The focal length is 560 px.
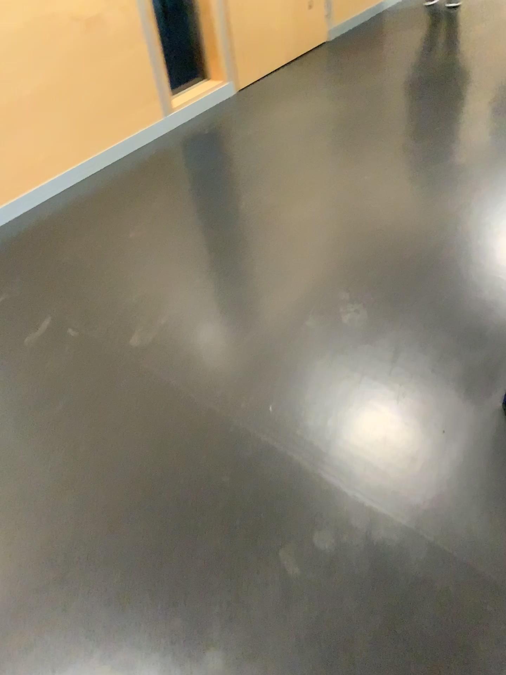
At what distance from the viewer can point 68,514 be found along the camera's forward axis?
147cm

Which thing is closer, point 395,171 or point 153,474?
point 153,474

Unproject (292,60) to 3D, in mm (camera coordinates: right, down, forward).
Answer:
(282, -1863, 3865)

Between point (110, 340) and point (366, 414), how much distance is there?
0.92 m

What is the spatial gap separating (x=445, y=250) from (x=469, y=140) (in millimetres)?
936

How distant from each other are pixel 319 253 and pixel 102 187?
129cm

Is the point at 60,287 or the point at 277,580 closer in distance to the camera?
the point at 277,580

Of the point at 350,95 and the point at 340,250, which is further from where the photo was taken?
the point at 350,95

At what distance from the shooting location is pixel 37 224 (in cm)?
266

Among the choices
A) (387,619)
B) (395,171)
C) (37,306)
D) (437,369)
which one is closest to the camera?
(387,619)

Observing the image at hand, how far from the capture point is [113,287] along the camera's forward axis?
85.9 inches

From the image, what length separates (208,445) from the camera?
1581 millimetres

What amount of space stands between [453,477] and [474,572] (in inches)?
9.4

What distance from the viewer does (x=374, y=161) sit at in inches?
105

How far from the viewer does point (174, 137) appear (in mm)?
3189

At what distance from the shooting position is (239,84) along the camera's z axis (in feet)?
11.4

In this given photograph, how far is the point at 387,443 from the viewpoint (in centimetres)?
151

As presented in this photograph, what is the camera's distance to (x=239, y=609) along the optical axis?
124 centimetres

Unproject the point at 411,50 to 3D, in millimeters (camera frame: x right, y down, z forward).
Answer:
(1081, -1900, 3793)

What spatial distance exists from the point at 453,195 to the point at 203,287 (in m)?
1.14

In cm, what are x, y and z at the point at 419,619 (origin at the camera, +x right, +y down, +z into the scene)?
(35, 61, 118)

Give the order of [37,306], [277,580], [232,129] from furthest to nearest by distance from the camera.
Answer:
1. [232,129]
2. [37,306]
3. [277,580]

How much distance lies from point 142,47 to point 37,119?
712 mm
